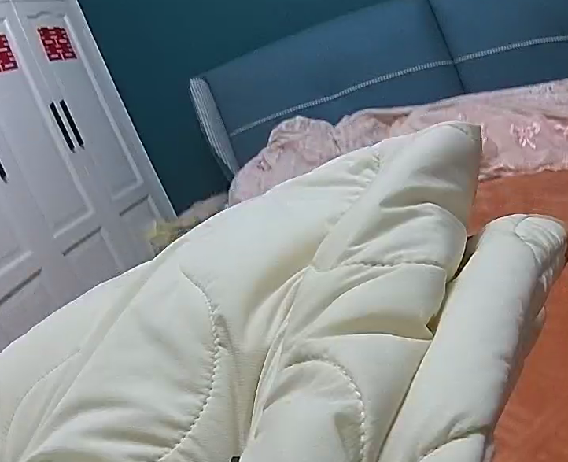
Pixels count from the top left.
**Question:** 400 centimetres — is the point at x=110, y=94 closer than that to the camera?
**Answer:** yes

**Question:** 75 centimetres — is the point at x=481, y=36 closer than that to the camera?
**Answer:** no

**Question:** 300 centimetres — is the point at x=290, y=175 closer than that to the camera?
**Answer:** yes

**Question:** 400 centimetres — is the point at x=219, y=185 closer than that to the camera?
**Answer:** yes

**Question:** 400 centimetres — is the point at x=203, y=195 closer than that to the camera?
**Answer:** yes

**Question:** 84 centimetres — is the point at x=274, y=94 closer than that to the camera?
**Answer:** no

